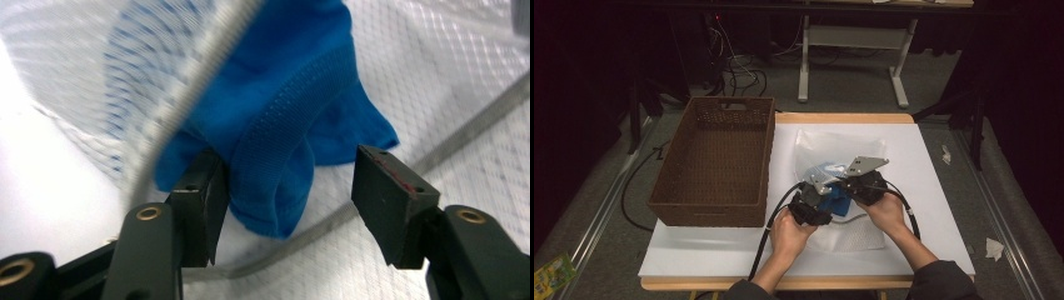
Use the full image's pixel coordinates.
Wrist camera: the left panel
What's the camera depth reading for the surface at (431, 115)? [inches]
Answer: The surface at (431, 115) sits about 6.5 in away.
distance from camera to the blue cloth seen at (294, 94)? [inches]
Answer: I'd estimate 3.0 in.
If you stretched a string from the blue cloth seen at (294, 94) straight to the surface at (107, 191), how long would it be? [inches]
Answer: I'd say 5.1 in.
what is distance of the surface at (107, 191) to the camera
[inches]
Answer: Close to 6.0 in.
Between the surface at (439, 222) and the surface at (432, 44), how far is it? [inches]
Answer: Straight line: 6.6 in.
